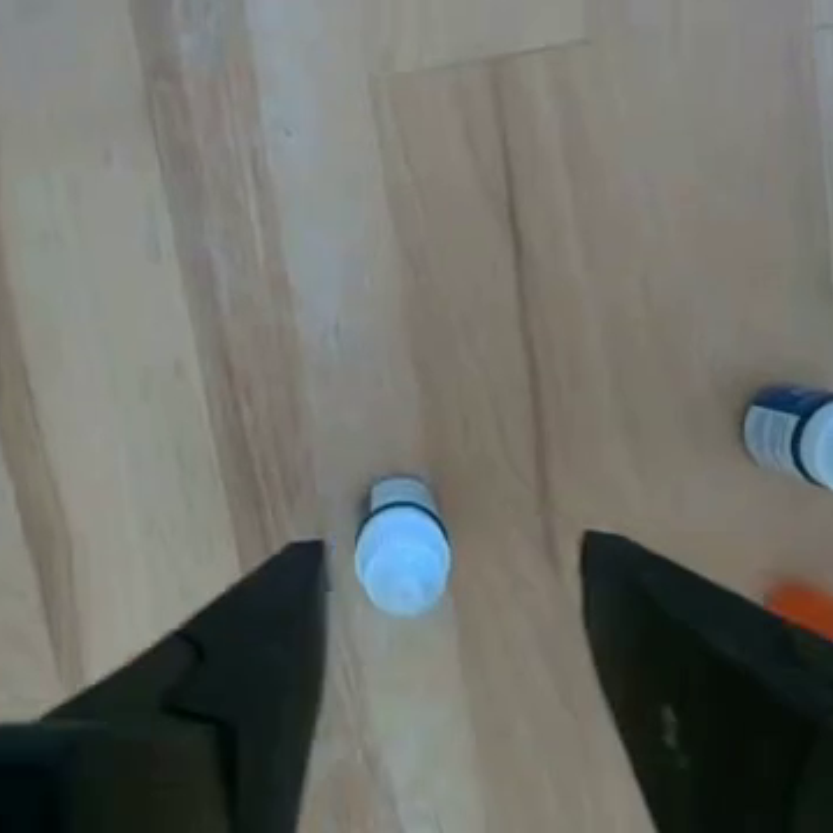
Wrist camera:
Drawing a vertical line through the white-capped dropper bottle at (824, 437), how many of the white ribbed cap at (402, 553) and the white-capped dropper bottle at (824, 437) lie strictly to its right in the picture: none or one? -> none
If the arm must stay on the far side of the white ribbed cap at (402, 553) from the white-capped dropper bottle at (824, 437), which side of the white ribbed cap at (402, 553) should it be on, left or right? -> left
